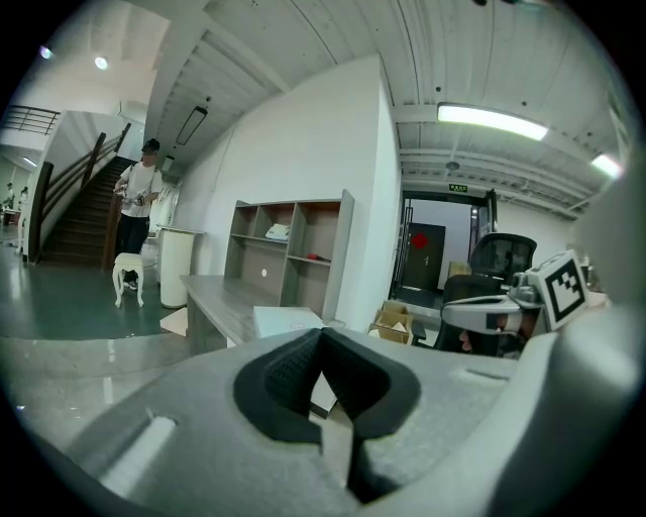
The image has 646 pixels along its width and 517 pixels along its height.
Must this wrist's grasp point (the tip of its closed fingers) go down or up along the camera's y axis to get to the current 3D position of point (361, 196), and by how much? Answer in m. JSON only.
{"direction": "up", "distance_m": 0.350}

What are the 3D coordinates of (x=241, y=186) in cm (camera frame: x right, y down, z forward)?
(-75.0, -65.2, 123.7)

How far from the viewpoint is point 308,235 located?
2.760 feet

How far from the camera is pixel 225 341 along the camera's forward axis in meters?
0.902

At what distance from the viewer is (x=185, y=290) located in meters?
1.139

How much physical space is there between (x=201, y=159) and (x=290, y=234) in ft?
10.631

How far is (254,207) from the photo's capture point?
94.8 cm

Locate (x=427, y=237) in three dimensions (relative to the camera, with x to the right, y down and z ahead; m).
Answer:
(3.738, -0.688, 4.844)

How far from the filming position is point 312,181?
2.783ft

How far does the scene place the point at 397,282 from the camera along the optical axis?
3.466m

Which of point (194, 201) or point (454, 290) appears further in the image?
point (194, 201)

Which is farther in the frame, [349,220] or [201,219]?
[201,219]

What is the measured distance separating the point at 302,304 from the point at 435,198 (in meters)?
3.763

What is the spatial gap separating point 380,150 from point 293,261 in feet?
2.543

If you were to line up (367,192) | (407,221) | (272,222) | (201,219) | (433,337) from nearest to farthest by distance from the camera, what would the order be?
1. (367,192)
2. (272,222)
3. (201,219)
4. (433,337)
5. (407,221)

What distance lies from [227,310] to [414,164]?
3335mm

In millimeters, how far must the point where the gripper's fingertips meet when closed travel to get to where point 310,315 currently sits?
517

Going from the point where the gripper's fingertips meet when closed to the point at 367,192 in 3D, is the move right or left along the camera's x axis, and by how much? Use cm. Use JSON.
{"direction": "right", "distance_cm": 20.8}

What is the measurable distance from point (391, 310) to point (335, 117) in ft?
7.370

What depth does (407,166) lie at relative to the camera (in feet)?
7.963

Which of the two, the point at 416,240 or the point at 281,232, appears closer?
the point at 281,232

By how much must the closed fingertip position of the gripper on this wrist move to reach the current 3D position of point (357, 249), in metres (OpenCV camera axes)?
(0.153, -0.086, 0.591)

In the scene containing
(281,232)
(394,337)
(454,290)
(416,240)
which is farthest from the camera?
(416,240)

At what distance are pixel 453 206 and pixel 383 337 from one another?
16.008 ft

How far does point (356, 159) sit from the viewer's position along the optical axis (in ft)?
2.371

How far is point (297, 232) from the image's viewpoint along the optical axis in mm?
771

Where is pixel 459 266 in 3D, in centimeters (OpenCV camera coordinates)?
(313.9, 21.1, 282.4)
